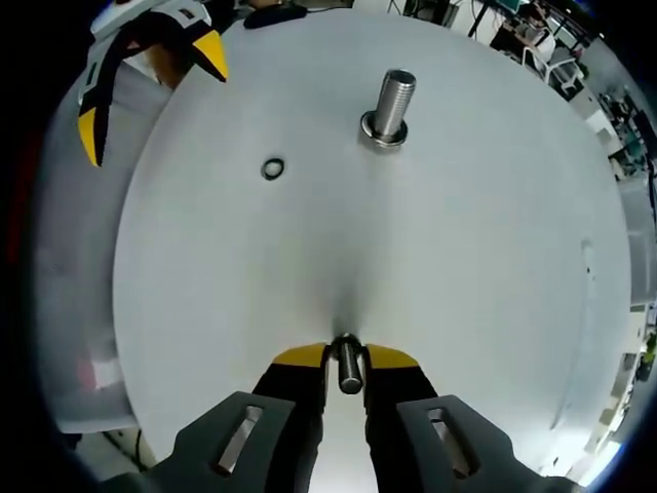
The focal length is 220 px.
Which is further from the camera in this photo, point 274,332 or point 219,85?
point 219,85

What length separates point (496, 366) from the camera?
12.8 cm

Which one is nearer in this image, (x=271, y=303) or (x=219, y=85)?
(x=271, y=303)

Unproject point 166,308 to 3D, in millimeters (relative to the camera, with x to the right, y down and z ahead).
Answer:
(-135, 46, 132)

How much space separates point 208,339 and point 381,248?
0.456 ft

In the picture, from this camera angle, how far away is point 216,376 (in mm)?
125

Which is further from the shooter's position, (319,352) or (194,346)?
(194,346)

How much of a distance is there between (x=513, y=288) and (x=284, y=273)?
186 millimetres

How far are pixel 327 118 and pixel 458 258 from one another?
0.151m

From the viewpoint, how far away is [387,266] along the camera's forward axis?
140 millimetres

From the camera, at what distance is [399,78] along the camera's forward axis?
0.090 metres

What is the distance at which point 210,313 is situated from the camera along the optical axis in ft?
0.434

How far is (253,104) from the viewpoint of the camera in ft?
0.531

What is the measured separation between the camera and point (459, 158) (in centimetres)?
15.6

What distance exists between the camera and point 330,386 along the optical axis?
0.410 feet

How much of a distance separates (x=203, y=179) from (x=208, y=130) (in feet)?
0.183

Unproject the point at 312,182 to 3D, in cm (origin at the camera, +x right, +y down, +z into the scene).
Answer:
(-1.6, -4.8, 14.8)
